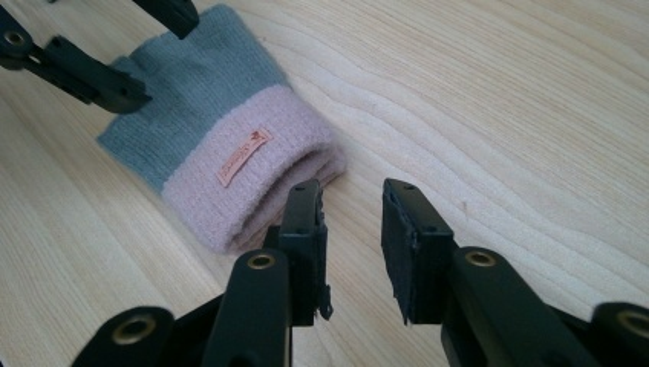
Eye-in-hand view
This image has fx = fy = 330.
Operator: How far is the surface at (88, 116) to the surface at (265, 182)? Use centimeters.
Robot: 15.8 centimeters
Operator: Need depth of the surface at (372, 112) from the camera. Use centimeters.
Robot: 19.3 centimeters
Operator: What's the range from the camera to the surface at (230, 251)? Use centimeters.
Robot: 15.5 centimeters
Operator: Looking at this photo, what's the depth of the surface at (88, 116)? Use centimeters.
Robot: 22.0 centimeters
